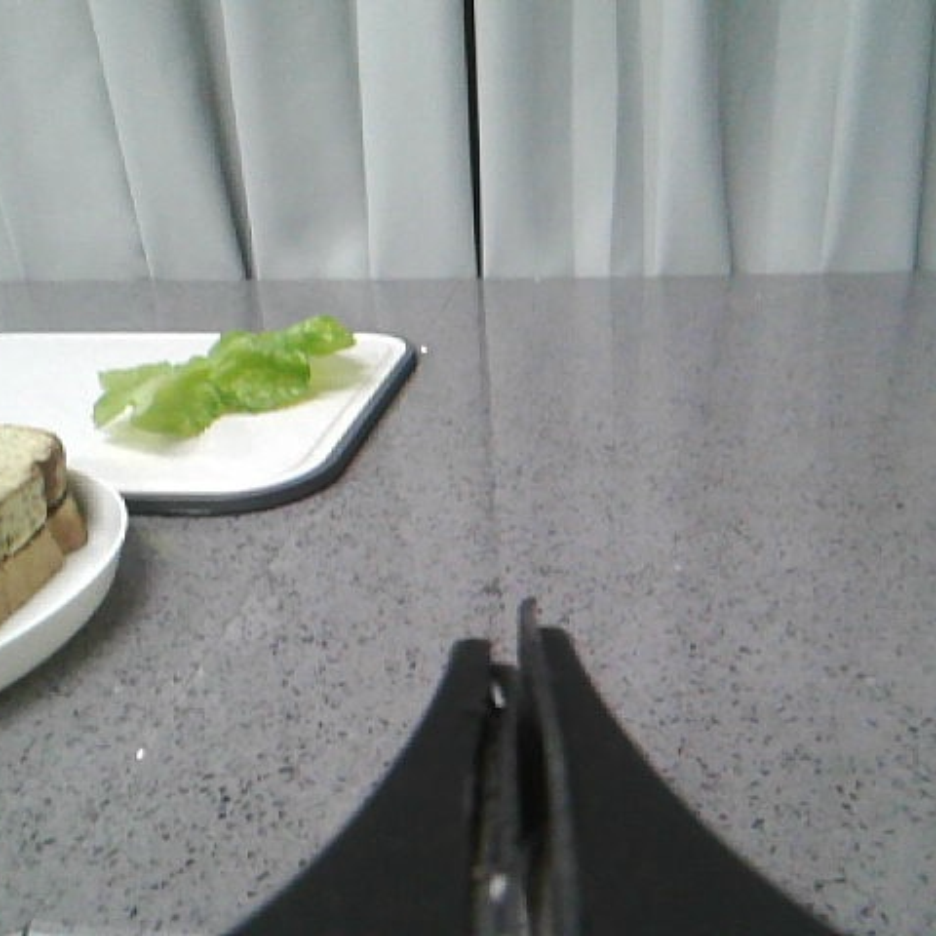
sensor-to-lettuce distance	19.5 inches
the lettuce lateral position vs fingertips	5.1 inches to the left
